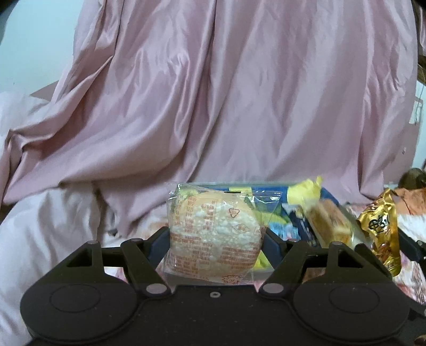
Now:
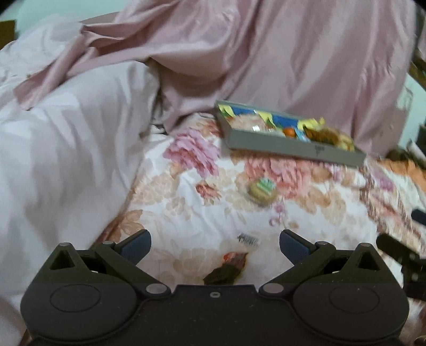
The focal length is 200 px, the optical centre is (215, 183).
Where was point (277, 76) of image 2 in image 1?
[256, 128]
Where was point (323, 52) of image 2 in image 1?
[312, 83]
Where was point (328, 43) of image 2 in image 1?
[318, 69]
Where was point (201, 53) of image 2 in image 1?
[129, 149]
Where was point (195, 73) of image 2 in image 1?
[134, 170]
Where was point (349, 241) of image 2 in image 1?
out of view
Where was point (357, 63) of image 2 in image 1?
[358, 84]
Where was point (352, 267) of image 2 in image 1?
on the gripper
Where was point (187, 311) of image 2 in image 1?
on the gripper
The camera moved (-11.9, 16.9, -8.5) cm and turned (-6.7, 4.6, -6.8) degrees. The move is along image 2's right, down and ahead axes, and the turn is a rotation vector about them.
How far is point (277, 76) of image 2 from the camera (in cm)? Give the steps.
In image 1: (256, 128)
Lens distortion: too large to triangulate
Estimated depth ≈ 58.1 cm
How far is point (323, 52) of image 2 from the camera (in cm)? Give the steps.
In image 1: (312, 83)
Lens distortion: too large to triangulate
Estimated depth ≈ 49.0 cm
